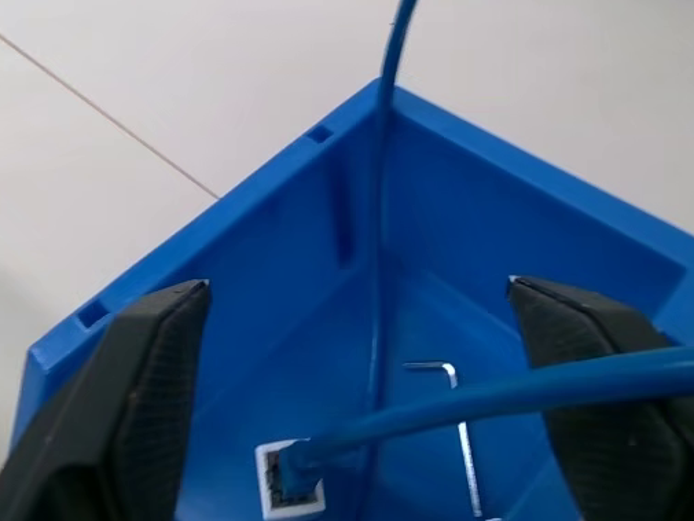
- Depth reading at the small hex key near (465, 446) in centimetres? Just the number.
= 19.7
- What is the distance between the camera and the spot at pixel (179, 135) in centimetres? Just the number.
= 30.8
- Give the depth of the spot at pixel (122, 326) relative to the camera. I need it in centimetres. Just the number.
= 7.5
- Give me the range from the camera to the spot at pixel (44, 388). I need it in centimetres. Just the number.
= 13.5
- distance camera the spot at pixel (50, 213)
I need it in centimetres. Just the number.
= 28.0
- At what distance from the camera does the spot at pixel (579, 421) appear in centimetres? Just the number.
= 7.9
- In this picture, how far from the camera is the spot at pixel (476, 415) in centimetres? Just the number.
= 8.1
